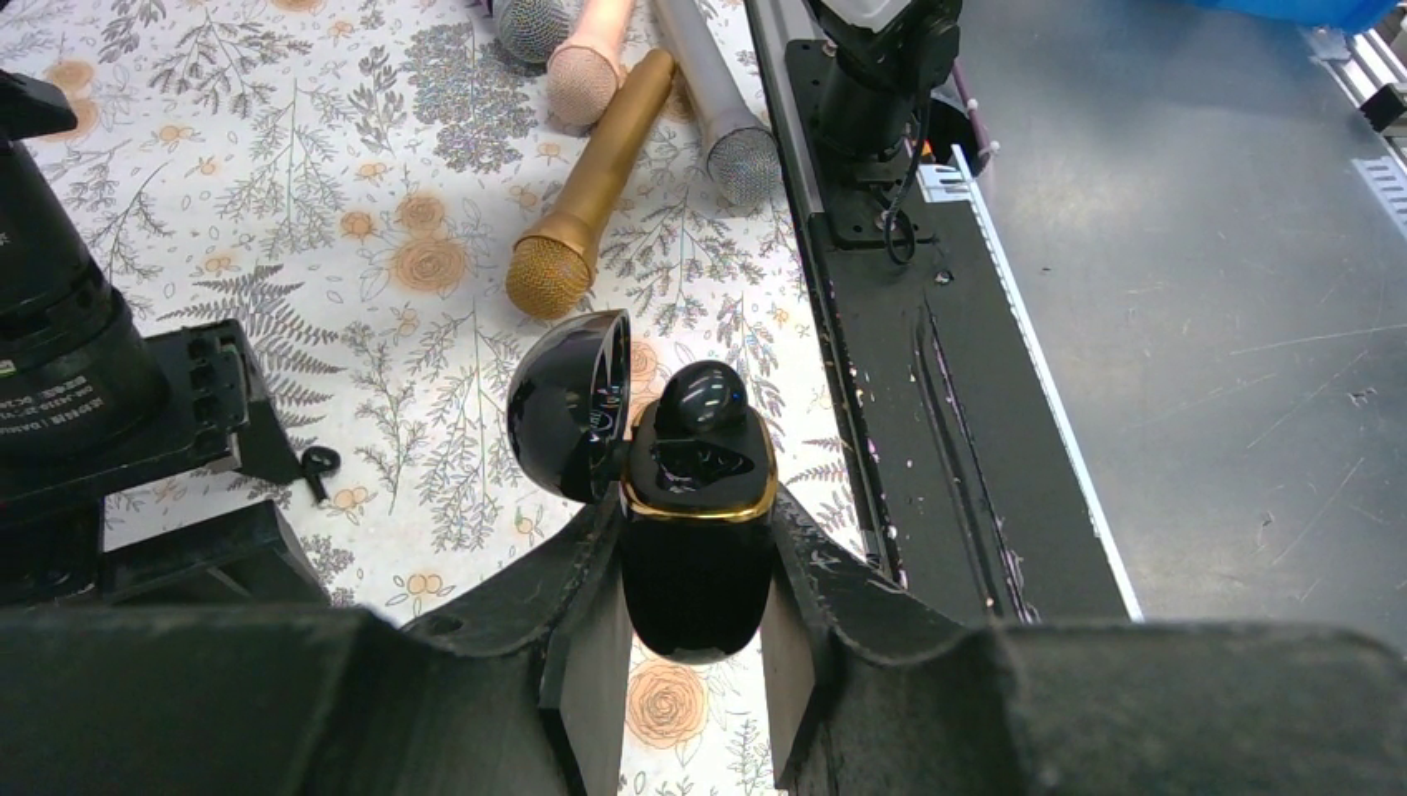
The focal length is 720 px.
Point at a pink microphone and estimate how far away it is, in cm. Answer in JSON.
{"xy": [583, 65], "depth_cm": 46.8}
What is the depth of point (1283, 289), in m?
0.501
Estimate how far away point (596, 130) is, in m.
0.470
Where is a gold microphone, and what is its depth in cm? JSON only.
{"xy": [555, 249], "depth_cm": 39.4}
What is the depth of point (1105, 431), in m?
0.431
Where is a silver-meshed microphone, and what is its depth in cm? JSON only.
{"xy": [740, 145], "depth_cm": 45.1}
